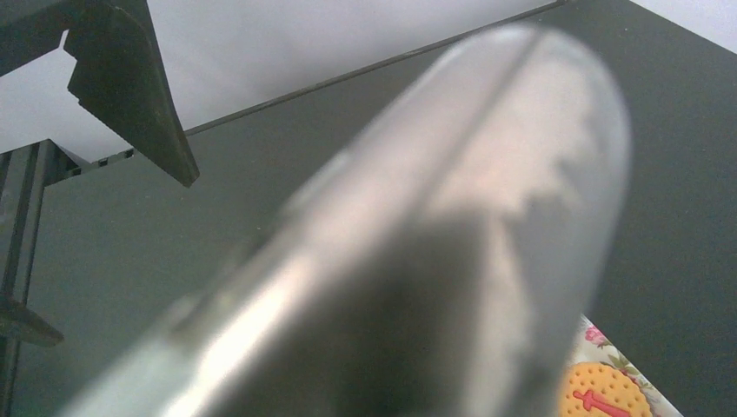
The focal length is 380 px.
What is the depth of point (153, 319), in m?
0.283
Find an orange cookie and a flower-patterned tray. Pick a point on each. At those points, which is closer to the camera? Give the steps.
Orange cookie: at (600, 394), depth ≈ 20.8 cm
Flower-patterned tray: at (594, 349), depth ≈ 22.9 cm
Depths: 20.8 < 22.9
Answer: orange cookie
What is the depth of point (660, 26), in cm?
43.2
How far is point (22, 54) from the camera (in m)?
0.141
